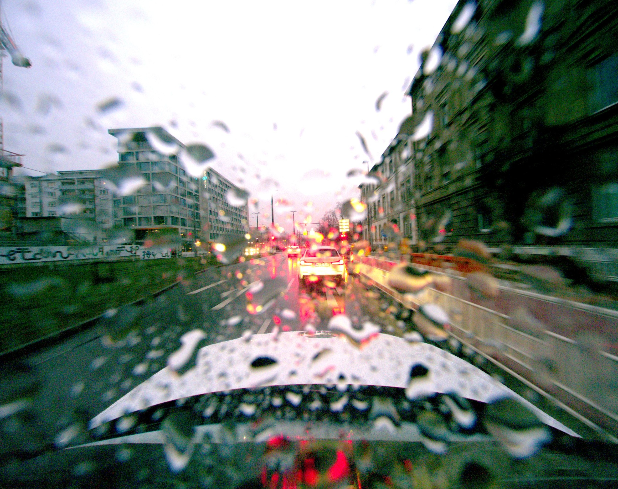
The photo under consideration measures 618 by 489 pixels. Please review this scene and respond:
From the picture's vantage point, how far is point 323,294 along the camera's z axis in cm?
798

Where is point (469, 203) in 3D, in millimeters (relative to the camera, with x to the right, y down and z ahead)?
(9347, -2355, 13809)

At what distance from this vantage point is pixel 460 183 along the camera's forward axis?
1476 cm

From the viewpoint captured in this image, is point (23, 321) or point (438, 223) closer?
point (23, 321)

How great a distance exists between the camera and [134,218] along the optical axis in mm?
65747

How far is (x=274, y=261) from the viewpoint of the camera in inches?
309

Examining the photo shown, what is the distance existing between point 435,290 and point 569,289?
1.95 m

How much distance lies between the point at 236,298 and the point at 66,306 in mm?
4020

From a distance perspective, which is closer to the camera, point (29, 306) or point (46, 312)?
point (46, 312)

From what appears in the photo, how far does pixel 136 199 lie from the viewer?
65.7 meters

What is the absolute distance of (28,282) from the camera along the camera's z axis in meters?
13.8

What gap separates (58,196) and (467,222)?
345ft

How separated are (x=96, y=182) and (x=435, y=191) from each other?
69.4 feet

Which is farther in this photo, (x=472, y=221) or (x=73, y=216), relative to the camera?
(x=73, y=216)

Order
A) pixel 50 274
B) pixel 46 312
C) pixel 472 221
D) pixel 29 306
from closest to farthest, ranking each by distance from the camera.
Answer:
pixel 46 312
pixel 29 306
pixel 472 221
pixel 50 274

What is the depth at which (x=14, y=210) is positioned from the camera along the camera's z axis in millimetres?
35224

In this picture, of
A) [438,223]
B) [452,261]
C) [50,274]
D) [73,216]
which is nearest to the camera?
[452,261]

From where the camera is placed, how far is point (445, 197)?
1627 cm

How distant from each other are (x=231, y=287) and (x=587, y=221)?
495 inches

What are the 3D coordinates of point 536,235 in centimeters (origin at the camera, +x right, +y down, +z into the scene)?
(1017, -35, 1054)

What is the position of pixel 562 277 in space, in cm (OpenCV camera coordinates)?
(442, 60, 411)

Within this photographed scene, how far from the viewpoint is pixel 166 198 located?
65.7 meters

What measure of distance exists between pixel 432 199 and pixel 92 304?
66.3 feet
